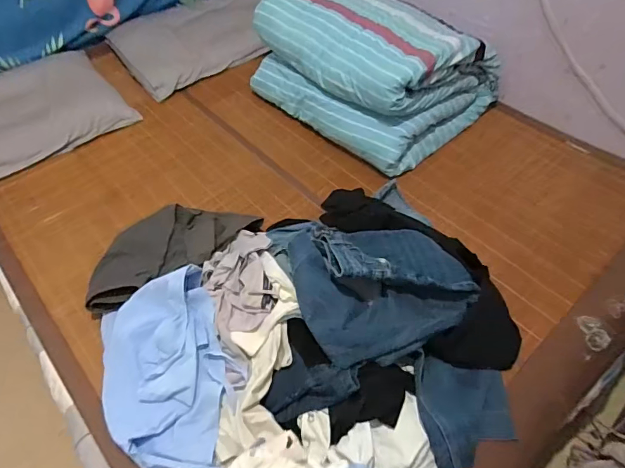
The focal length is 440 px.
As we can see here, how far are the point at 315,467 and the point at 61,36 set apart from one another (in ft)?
5.59

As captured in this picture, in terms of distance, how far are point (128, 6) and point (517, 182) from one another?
60.55 inches

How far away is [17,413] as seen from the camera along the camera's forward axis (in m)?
1.29

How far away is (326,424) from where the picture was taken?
2.682ft

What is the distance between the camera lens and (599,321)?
1.02 m

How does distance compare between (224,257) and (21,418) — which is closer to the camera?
(224,257)

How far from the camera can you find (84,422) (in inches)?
34.20

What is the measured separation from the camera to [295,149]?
1.44 meters

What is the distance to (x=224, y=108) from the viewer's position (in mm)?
1558

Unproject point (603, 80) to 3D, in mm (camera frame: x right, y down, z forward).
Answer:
(866, -459, 1316)

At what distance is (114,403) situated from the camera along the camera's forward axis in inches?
34.56

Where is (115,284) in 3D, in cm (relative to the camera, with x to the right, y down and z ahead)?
(-45.8, 11.6, 101.9)

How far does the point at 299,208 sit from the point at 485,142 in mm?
646

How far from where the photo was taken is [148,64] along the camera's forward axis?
1623 mm

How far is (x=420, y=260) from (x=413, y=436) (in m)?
0.35

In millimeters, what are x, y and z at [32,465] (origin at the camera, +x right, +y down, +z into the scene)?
(-789, 653, 1244)

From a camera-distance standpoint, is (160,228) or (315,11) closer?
(160,228)

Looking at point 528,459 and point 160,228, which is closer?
point 528,459

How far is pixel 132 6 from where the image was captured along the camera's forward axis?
1.69 meters

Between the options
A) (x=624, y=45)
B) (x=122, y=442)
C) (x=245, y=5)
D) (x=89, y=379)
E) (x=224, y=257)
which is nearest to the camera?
(x=122, y=442)

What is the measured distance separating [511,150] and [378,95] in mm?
500

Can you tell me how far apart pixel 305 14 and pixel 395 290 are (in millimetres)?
896

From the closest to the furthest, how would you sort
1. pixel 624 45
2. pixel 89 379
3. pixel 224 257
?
pixel 89 379, pixel 224 257, pixel 624 45
